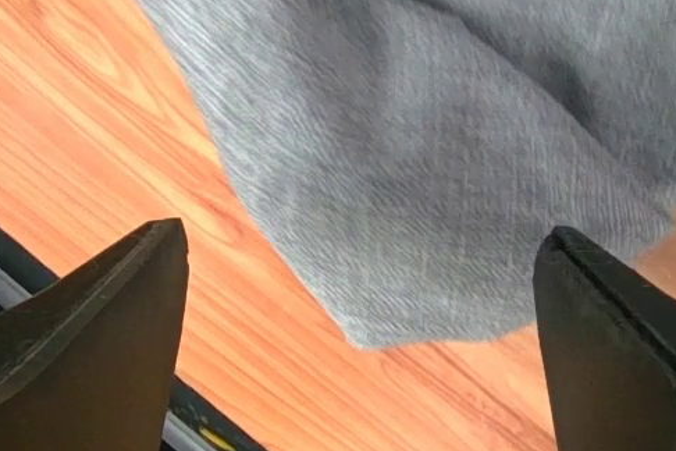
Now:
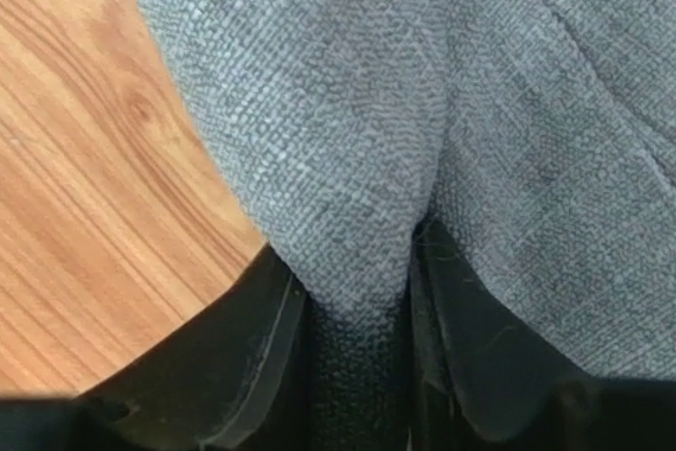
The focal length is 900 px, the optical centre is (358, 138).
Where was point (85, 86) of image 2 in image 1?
[7, 3]
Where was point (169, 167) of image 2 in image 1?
[66, 46]
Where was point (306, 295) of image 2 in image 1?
on the gripper
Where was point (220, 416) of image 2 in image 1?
on the gripper
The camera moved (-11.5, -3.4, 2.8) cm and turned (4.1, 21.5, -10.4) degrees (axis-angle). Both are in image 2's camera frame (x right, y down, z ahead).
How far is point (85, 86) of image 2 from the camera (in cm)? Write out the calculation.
Same point in image 1: (7, 3)
Lens distortion: small
Corrected for the turn = (7, 3) rotated by (-4.1, -21.5, 10.4) degrees = (-429, -69)
Parallax in x = -429 - 85 = -514 px
Pixels from centre = -429 - 358 = -787 px
Depth = (focal length * move right - pixels from centre * move ahead) / parallax = (900 * (-11.5) - (-787) * 2.8) / (-514) = (-10350 - (-2203.6)) / (-514) = -8146.4 / (-514) = 15.8 cm
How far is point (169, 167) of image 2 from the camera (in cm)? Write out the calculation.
Same point in image 1: (66, 46)
Lens distortion: small
Corrected for the turn = (66, 46) rotated by (-4.1, -21.5, 10.4) degrees = (-354, 0)
Parallax in x = -354 - 169 = -523 px
Pixels from centre = -354 - 358 = -712 px
Depth = (focal length * move right - pixels from centre * move ahead) / parallax = (900 * (-11.5) - (-712) * 2.8) / (-523) = (-10350 - (-1993.6)) / (-523) = -8356.4 / (-523) = 16.0 cm
